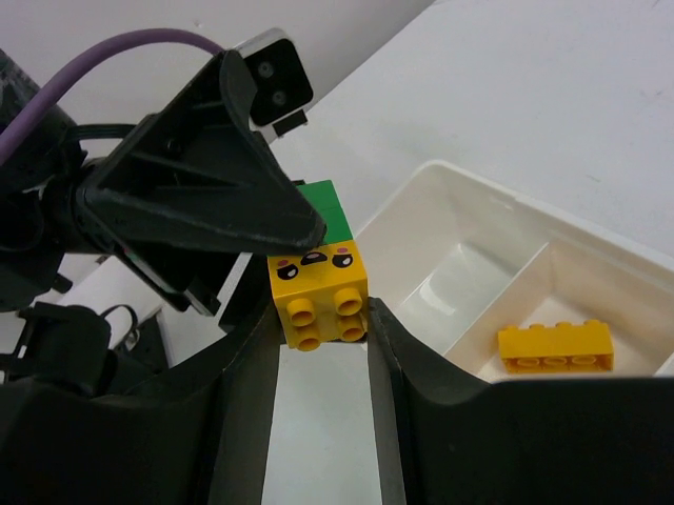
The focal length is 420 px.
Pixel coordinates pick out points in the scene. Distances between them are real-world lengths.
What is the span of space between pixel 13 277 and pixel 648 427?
28.0cm

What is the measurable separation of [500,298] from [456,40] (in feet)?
1.365

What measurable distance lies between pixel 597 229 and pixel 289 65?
0.638 ft

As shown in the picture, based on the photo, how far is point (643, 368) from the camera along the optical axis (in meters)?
0.253

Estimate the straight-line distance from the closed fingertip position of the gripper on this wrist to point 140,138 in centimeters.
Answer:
9.3

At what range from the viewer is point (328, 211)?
0.157 m

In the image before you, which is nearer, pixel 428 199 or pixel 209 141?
pixel 209 141

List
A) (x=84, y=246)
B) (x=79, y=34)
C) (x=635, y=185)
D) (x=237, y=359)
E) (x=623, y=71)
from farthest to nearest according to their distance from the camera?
(x=79, y=34) > (x=623, y=71) > (x=635, y=185) > (x=84, y=246) > (x=237, y=359)

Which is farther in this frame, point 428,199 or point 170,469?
point 428,199

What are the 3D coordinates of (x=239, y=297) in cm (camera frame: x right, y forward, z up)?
(-4.7, 19.6, -2.0)

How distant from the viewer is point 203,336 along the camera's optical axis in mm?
465

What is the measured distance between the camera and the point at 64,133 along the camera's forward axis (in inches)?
8.04

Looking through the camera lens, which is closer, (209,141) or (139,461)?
(139,461)

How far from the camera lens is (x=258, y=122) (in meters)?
0.248

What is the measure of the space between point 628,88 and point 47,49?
0.631 m

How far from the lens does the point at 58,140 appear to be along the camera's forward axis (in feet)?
0.661

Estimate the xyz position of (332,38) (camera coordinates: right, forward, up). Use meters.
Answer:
(-0.011, 0.648, 0.341)

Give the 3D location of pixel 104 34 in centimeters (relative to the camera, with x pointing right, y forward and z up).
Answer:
(-29.2, 51.2, 27.6)

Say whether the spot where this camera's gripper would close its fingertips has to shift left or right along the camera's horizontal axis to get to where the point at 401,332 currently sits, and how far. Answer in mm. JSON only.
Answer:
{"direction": "right", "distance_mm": 21}

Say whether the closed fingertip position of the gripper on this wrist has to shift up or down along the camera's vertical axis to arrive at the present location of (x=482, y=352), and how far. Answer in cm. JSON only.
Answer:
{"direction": "down", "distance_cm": 4.7}

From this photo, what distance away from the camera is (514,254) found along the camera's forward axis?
313 millimetres

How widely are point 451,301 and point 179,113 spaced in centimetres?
25.2

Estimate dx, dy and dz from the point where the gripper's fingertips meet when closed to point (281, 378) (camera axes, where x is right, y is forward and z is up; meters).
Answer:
(-0.048, 0.235, -0.094)

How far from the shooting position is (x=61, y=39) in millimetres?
496

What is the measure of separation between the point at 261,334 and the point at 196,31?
1.892 ft

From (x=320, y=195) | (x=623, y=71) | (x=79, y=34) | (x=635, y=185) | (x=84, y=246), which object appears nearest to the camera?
(x=320, y=195)

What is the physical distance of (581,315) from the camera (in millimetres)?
286
